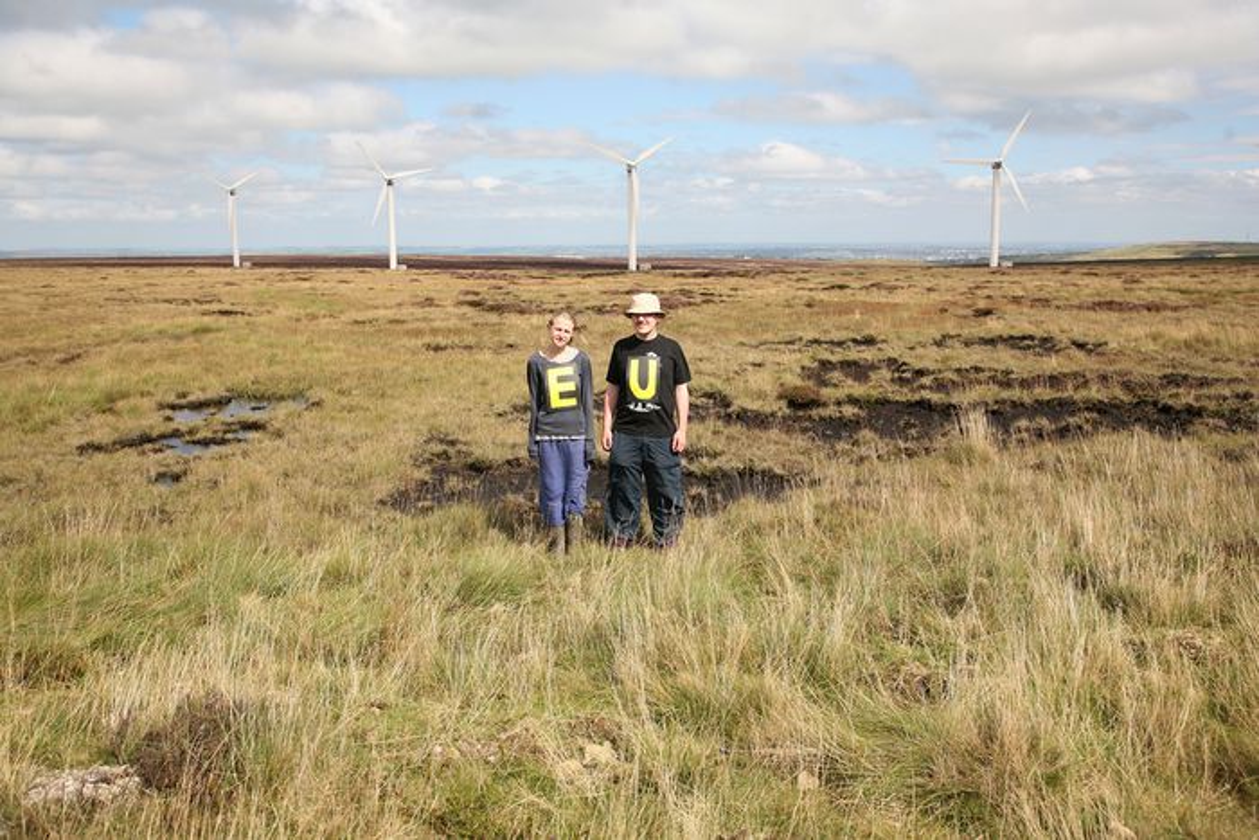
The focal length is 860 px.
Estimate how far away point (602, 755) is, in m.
4.141
